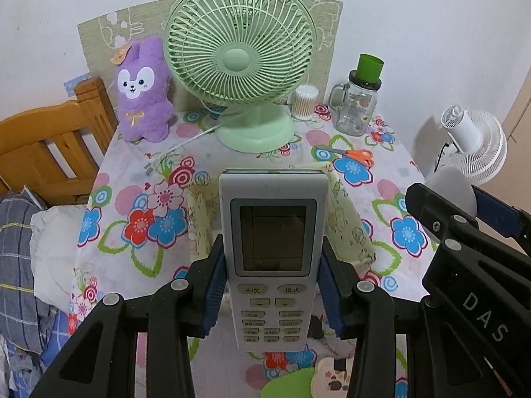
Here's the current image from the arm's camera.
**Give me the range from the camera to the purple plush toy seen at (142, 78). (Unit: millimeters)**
387 millimeters

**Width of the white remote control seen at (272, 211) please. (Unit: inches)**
1.6 inches

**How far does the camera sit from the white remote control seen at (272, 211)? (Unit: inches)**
3.6 inches

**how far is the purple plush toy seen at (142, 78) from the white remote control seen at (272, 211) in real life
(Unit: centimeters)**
44.3 centimeters

